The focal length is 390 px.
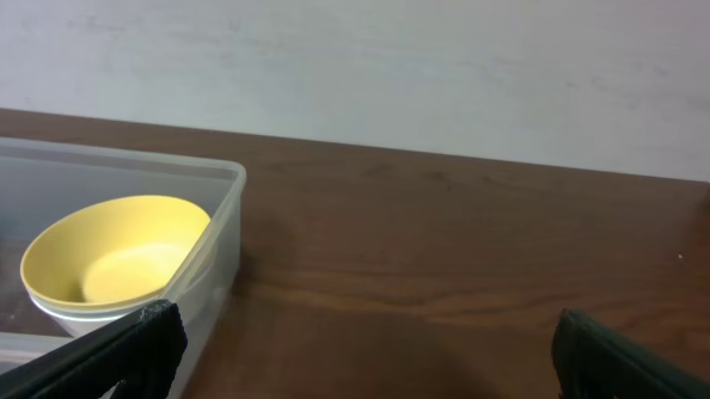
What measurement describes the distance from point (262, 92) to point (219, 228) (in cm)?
36.5

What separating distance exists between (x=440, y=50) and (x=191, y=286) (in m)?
0.437

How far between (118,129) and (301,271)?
1.365 ft

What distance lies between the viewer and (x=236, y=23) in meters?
0.520

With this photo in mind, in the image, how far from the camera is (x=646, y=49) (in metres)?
0.506

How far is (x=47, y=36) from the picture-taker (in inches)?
21.57

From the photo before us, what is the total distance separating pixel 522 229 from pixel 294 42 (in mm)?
382

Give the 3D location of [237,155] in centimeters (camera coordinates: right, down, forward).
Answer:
(-16.4, -6.1, 54.5)

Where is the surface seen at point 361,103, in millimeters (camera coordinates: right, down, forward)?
(10, -139, 560)

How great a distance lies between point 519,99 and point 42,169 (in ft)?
1.816

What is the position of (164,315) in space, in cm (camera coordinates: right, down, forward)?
(-4.3, 2.7, 8.9)

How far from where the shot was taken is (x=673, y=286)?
0.381m

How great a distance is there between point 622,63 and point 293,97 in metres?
0.459

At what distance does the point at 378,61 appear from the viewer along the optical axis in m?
0.531

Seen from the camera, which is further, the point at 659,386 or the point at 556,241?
the point at 556,241

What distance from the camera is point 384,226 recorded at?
0.431 meters

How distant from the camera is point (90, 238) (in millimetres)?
306

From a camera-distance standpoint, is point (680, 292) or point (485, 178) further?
point (485, 178)

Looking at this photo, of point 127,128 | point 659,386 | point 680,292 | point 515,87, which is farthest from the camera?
point 127,128

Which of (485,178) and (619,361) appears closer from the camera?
(619,361)

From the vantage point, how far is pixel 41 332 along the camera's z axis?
0.928 feet

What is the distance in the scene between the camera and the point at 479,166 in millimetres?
579

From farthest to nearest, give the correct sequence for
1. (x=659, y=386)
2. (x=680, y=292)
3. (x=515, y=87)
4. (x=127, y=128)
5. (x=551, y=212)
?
1. (x=127, y=128)
2. (x=515, y=87)
3. (x=551, y=212)
4. (x=680, y=292)
5. (x=659, y=386)
